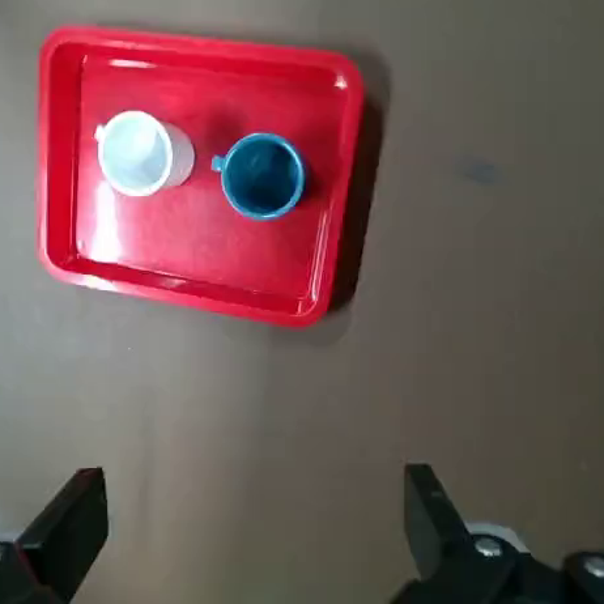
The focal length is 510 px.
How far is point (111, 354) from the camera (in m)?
0.611
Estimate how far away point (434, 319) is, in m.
0.519
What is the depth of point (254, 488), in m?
0.611
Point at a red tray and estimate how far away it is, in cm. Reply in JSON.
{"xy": [175, 245], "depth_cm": 56.1}
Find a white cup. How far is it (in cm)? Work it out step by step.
Position in the image: (147, 156)
Endpoints: (101, 166), (186, 135)
Span in pixels = sqrt((186 - 101)^2 + (166 - 135)^2) = 90 px
Physical span: about 8.8 cm
Distance from the camera = focal length * physical span / span in pixels = 510 * 8.8 / 90 = 49.9 cm
